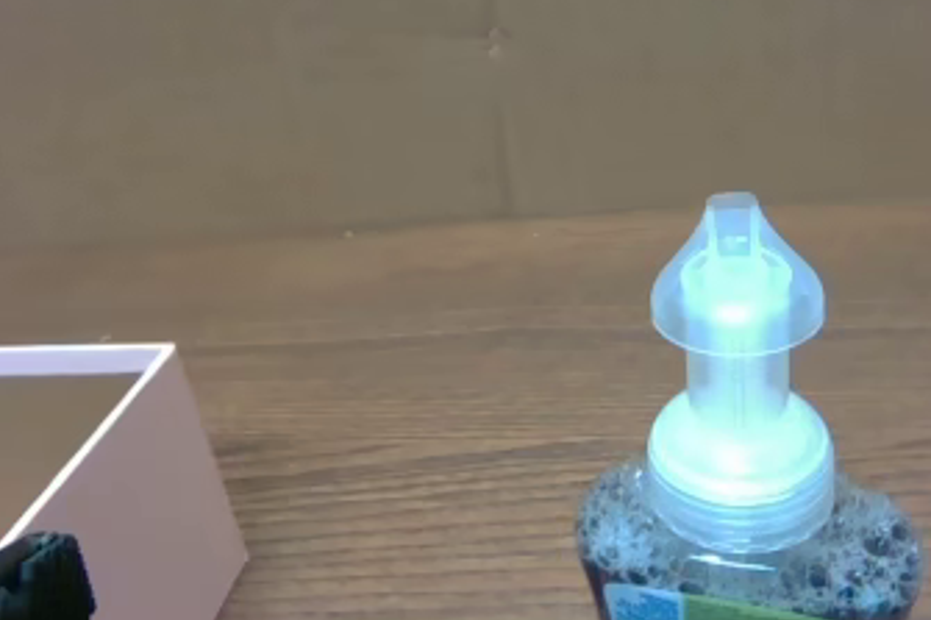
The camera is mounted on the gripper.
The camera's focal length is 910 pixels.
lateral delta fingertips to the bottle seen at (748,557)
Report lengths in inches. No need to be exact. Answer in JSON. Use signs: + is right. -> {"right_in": 2}
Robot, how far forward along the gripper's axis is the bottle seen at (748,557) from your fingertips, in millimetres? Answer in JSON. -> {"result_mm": 73}
